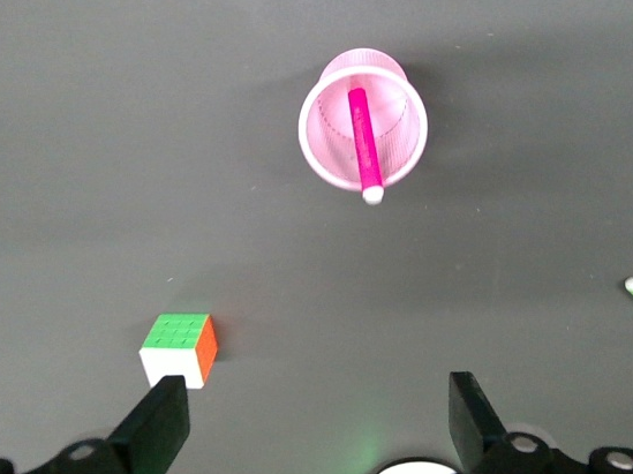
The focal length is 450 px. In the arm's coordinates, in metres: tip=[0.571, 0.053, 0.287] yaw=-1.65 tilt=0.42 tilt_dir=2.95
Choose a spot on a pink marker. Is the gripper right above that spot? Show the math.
Pink marker: at (371, 182)
Spot straight below the gripper: (345, 190)
Error right in the image ≈ 0.020 m
Error up in the image ≈ 0.013 m
Image right, in the arm's axes = (cos(yaw), sin(yaw)) = (cos(-1.65), sin(-1.65)) = (-0.079, -0.997)
Image up, in the arm's axes = (-sin(yaw), cos(yaw)) = (0.997, -0.079)
Move = error right · image right + error up · image up = 0.020 · (-0.079, -0.997) + 0.013 · (0.997, -0.079) = (0.011, -0.021) m
Target = tip + move = (0.571, 0.053) + (0.011, -0.021) = (0.582, 0.032) m
Length of the move = √(0.011² + (-0.021)²) = 0.024 m
Lined up (within 0.02 m)? 0.024 ≥ 0.02, so no
